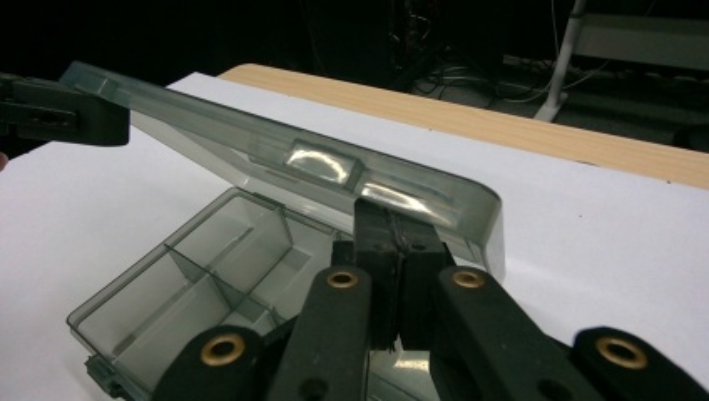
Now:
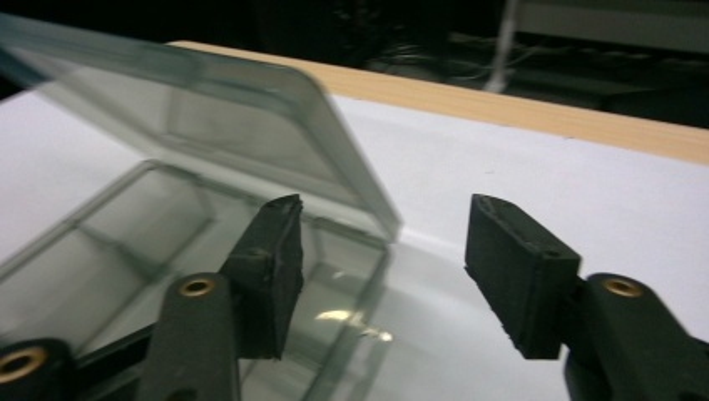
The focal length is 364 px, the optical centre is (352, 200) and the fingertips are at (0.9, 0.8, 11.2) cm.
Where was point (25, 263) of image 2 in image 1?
[129, 282]
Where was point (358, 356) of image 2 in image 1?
out of view
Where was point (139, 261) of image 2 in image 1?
[226, 287]
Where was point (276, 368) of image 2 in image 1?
out of view
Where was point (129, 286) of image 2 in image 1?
[217, 311]
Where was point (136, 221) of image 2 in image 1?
[224, 247]
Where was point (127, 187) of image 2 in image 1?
[216, 213]
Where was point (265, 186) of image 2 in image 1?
[350, 221]
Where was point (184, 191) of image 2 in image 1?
[271, 220]
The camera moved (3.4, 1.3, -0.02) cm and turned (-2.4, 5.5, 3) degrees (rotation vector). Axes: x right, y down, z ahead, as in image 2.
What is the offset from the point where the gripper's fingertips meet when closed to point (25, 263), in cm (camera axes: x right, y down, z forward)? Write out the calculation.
Match in image 1: (129, 282)
Lens distortion: small
Corrected for the turn = (129, 282) rotated by (2.4, -5.5, -3) degrees = (85, 284)
Shift in x = 85 - 25 = 60 px
Pixels from centre = 85 - 352 = -267 px
Depth = (focal length * move right - pixels from centre * move ahead) / shift = (364 * 3.4 - (-267) * (-0.02)) / 60 = (1237.6 - 5.34) / 60 = 1232.26 / 60 = 20.5 cm
Right of the camera: about -18.6 cm
Down from the camera: about 3.6 cm
From the fingertips = (right, down, depth) - fingertips = (-18.6, 3.6, 20.5) - (0.9, 0.8, 11.2) = (-19.5, 2.8, 9.3) cm
Would closing now pinch that exact spot? no
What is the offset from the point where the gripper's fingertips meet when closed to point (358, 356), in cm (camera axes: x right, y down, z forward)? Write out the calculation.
Match in image 1: out of view, so can't triangulate
Depth: about 15.6 cm
Right of the camera = (x - centre x) * depth / focal length = (358 - 352) * 15.6 / 364 = 0.3 cm
Down from the camera = (y - centre y) * depth / focal length = (356 - 200) * 15.6 / 364 = 6.7 cm
From the fingertips = (right, down, depth) - fingertips = (0.3, 6.7, 15.6) - (0.9, 0.8, 11.2) = (-0.6, 5.9, 4.4) cm
Would closing now pinch that exact spot? no
